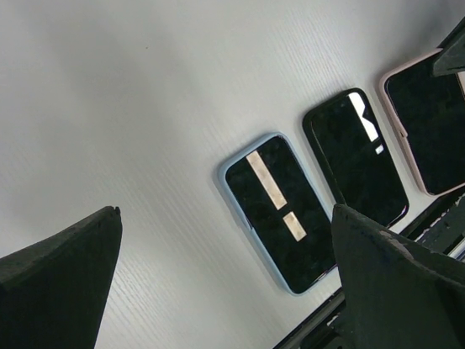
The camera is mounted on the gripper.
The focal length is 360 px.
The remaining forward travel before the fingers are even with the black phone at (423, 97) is 22.4 cm.
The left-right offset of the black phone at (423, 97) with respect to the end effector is 21.3 cm right.
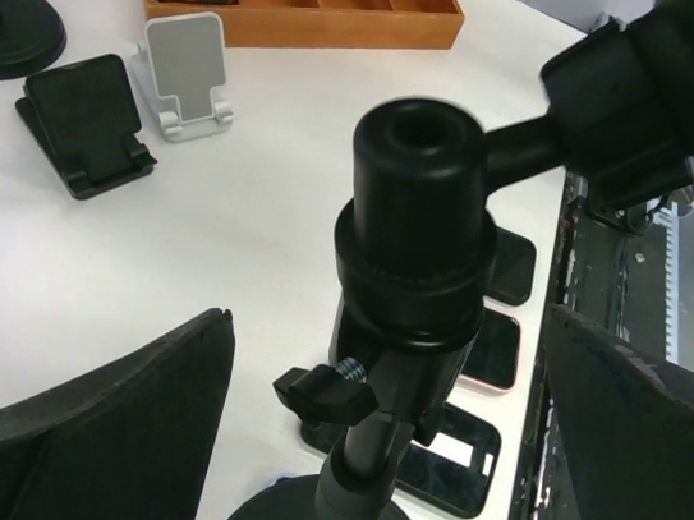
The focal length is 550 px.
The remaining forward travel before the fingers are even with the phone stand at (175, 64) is 33.7 cm.
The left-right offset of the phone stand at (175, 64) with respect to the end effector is 17.9 cm left.
